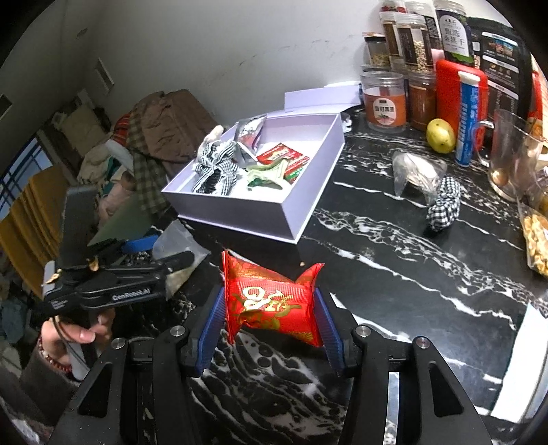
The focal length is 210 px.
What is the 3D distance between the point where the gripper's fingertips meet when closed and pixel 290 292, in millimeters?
25

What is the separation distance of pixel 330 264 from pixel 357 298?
0.045 metres

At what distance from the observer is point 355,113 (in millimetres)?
407

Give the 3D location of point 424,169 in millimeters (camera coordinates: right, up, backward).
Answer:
(192, 80, -201)

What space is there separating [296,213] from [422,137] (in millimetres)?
303

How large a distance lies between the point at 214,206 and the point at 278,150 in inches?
7.04

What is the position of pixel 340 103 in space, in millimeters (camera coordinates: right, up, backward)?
(182, 341, -451)

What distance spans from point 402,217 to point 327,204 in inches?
3.63

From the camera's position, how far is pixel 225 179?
299 mm

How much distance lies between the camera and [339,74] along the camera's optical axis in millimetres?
454

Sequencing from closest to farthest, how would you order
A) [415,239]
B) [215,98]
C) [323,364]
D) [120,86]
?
[323,364], [415,239], [215,98], [120,86]

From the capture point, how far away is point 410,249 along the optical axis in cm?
17.4

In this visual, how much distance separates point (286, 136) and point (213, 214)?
0.217 m

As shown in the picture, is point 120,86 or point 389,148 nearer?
point 389,148

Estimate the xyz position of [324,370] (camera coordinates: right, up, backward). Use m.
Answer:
(0.042, -0.106, -0.136)

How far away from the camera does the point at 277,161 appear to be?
305mm

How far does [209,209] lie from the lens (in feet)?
0.864

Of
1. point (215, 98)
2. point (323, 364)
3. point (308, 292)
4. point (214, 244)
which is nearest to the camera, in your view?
point (308, 292)

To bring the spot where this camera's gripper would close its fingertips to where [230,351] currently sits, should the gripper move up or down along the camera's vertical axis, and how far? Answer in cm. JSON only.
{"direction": "down", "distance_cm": 7.1}

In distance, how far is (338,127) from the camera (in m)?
0.289

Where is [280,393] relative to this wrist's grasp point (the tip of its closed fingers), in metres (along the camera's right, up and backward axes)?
(0.007, -0.090, -0.003)

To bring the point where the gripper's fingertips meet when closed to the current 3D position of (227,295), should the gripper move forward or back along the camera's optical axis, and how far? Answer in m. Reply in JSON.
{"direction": "back", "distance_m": 0.025}

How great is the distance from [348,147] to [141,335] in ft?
1.366

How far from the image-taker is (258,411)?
12.5cm

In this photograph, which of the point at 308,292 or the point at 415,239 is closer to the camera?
the point at 308,292

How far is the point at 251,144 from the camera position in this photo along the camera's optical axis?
0.368 m
